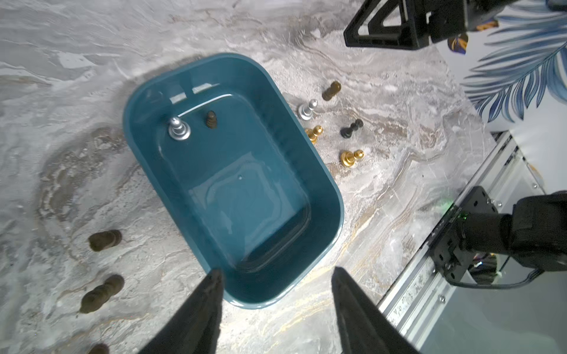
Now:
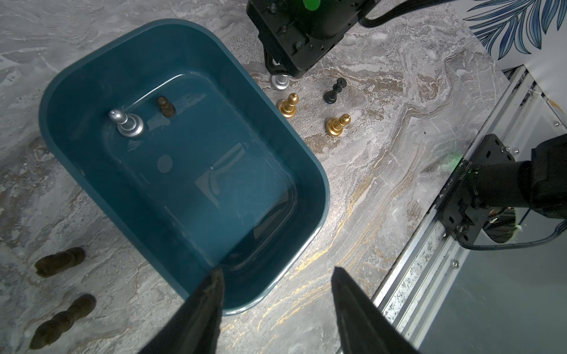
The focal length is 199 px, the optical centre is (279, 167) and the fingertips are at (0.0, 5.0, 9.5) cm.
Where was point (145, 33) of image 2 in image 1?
[213, 61]
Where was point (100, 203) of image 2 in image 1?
[160, 193]
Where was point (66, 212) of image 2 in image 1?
[112, 197]
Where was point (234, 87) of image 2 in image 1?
[272, 113]
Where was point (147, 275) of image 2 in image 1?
[172, 266]
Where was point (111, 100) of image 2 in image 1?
[168, 108]
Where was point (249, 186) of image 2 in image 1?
[271, 199]
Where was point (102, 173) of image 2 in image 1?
[157, 168]
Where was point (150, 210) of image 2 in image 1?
[185, 206]
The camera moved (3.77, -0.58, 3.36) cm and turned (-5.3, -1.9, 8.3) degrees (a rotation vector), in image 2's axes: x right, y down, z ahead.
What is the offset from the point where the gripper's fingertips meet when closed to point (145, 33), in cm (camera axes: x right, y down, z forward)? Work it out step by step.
Same point in image 1: (213, 61)
Lens distortion: small
With the camera's turn undone = (213, 61) rotated by (5.3, 1.9, -8.3) degrees = (200, 49)
Parallax in x = 200 − 145 = 55 px
Pixels from centre = 200 − 279 = -79 px
Depth = (focal length × move right − pixels from centre × move ahead) / parallax = (199 × 3.77 − (-79) × 3.36) / 55 = (750.23 − (-265.44)) / 55 = 1015.67 / 55 = 18.5 cm
Right of the camera ≈ -12.5 cm
Down from the camera ≈ -11.7 cm
From the fingertips = (right, down, depth) − fingertips = (-12.5, -11.7, 18.5) − (0.0, 5.0, 9.5) = (-12.5, -16.7, 9.0) cm
Between the fingers? no
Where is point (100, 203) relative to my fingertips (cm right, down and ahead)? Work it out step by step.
Same point in image 1: (160, 193)
Lens distortion: small
With the camera's turn undone = (160, 193) rotated by (5.3, 1.9, -8.3) degrees = (174, 190)
Parallax in x = 174 − 100 = 74 px
Pixels from centre = 174 − 279 = -105 px
Depth = (focal length × move right − pixels from centre × move ahead) / parallax = (199 × 3.77 − (-105) × 3.36) / 74 = (750.23 − (-352.8)) / 74 = 1103.03 / 74 = 14.9 cm
Right of the camera = (x − centre x) × depth / focal length = (100 − 279) × 14.9 / 199 = -13.4 cm
Down from the camera = (y − centre y) × depth / focal length = (203 − 167) × 14.9 / 199 = 2.7 cm
From the fingertips = (right, down, depth) − fingertips = (-13.4, 2.7, 14.9) − (0.0, 5.0, 9.5) = (-13.4, -2.3, 5.4) cm
Between the fingers? no
